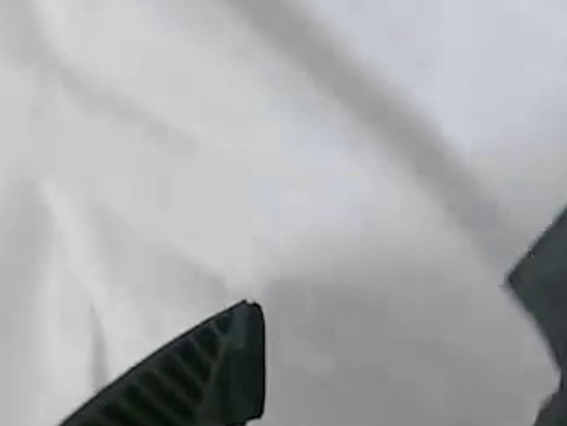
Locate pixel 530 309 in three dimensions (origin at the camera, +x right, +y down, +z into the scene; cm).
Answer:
(5.1, 2.0, 15.7)

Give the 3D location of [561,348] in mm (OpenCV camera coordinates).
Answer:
(59, 29, 161)

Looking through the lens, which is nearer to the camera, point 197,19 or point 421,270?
point 197,19

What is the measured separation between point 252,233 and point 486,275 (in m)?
0.048

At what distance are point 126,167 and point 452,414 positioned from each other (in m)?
0.087

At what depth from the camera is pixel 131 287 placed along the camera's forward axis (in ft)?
0.491

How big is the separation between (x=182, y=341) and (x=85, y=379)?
48 mm

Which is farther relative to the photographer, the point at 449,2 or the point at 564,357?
the point at 564,357

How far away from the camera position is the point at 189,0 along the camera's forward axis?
13.1 cm

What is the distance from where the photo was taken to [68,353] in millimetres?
154

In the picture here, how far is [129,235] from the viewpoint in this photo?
5.74 inches

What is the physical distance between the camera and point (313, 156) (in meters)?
0.142

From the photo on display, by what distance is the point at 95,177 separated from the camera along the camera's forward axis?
14.1 cm

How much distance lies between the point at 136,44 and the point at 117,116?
0.013 metres

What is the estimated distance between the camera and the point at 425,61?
0.448ft

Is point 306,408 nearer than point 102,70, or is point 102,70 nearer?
point 102,70

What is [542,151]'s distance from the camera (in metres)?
0.144

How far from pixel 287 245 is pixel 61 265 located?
1.68 inches

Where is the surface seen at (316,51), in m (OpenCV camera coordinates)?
(0.006, -0.029, 0.135)

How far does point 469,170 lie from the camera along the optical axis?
14.5 centimetres

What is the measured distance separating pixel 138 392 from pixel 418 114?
7.1cm
